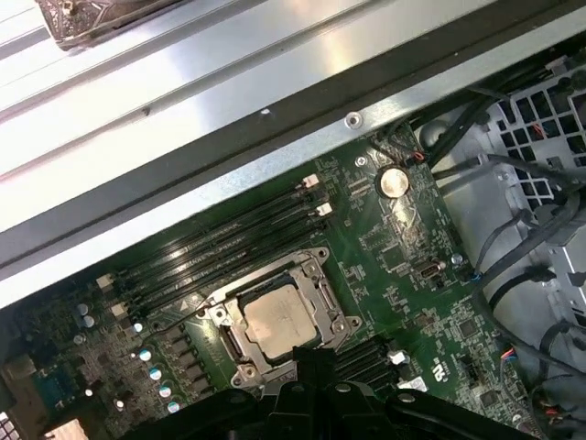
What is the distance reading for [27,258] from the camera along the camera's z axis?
0.330ft

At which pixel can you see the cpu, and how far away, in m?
[276, 321], 0.252 m

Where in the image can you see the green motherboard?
[394,258]

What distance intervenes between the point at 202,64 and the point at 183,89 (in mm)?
23

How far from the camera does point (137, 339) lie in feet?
0.829

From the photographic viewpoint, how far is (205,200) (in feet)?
0.341

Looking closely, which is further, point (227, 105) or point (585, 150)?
point (227, 105)

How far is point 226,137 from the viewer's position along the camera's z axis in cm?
10.2

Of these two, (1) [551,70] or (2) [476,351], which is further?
(2) [476,351]

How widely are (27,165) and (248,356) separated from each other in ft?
0.704

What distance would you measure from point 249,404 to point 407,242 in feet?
0.622

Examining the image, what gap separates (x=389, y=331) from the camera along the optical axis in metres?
0.267

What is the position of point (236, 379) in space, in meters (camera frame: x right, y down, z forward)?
(-0.040, 0.111, 0.258)

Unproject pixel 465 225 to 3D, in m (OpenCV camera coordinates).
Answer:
(0.135, 0.001, 0.282)

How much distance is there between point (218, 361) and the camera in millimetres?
258

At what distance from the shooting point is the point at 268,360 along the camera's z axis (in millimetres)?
256

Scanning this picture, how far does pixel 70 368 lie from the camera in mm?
250

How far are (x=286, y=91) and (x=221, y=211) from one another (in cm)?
10.6

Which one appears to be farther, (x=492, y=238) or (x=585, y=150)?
(x=492, y=238)
